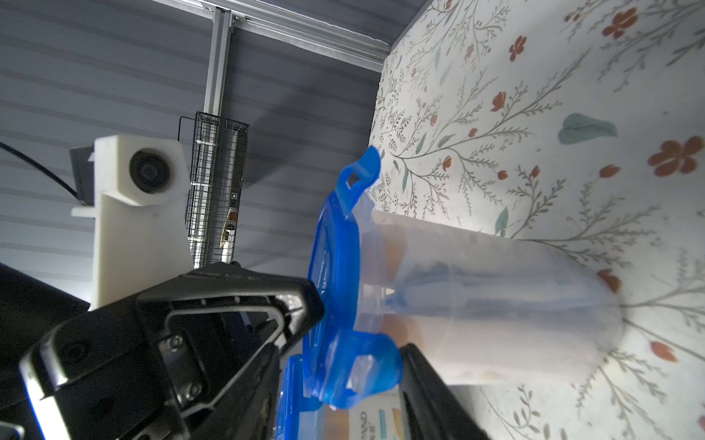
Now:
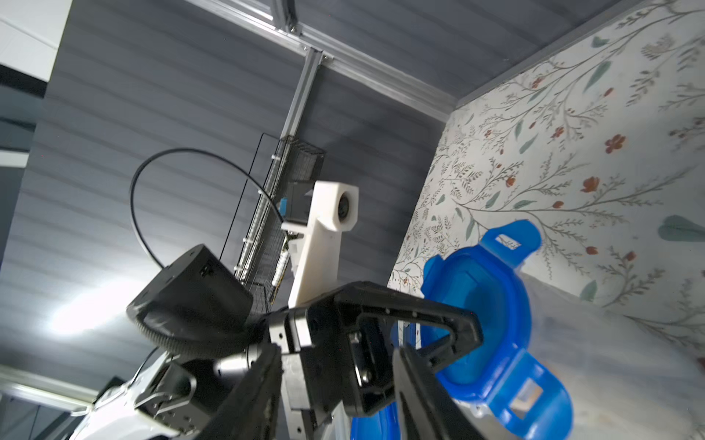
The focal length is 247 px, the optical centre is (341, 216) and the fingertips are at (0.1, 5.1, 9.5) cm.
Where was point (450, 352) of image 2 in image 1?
[283, 338]
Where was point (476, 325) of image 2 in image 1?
[310, 297]
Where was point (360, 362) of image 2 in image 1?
[184, 374]
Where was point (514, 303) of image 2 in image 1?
[344, 255]
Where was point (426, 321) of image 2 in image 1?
[251, 305]
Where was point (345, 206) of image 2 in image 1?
[160, 171]
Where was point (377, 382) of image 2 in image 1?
[207, 396]
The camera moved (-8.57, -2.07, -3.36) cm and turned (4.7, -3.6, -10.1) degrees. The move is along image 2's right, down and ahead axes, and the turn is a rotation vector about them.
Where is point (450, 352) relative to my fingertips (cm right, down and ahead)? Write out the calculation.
In image 1: (283, 338)
Lens distortion: small
Corrected for the turn = (283, 338) rotated by (-4.7, 3.6, 10.1) degrees = (274, 351)
Disparity in x = 274 - 450 = -176 px
Pixels from centre = 274 - 341 = -67 px
Depth = (focal length * move right - pixels from centre * move ahead) / disparity = (247 * (-8.57) - (-67) * (-3.36)) / (-176) = (-2116.79 - 225.12) / (-176) = -2341.91 / (-176) = 13.3 cm
Right of the camera ≈ 5.9 cm
Down from the camera ≈ 6.9 cm
From the fingertips = (right, down, depth) - fingertips = (5.9, 6.9, 13.3) - (0.1, 5.1, 9.5) = (5.8, 1.8, 3.8) cm
Between the fingers? no
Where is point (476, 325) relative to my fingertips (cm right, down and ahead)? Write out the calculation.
In image 1: (310, 297)
Lens distortion: small
Corrected for the turn = (310, 297) rotated by (-4.7, 3.6, 10.1) degrees = (309, 314)
Disparity in x = 309 - 476 = -167 px
Pixels from centre = 309 - 341 = -32 px
Depth = (focal length * move right - pixels from centre * move ahead) / disparity = (247 * (-8.57) - (-32) * (-3.36)) / (-167) = (-2116.79 - 107.52) / (-167) = -2224.31 / (-167) = 13.3 cm
Right of the camera ≈ 7.3 cm
Down from the camera ≈ 5.6 cm
From the fingertips = (right, down, depth) - fingertips = (7.3, 5.6, 13.3) - (0.1, 5.1, 9.5) = (7.2, 0.5, 3.8) cm
Between the fingers? no
